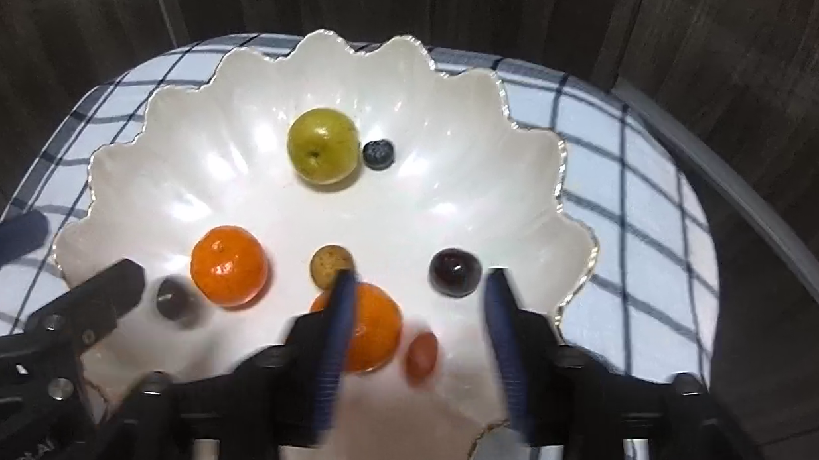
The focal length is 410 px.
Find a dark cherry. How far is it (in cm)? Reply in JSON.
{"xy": [452, 268], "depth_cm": 20.7}
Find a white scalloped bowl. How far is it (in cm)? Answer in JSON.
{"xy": [471, 181], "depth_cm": 25.1}
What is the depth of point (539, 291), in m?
0.183
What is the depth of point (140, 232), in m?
0.213
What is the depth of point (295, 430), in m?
0.064
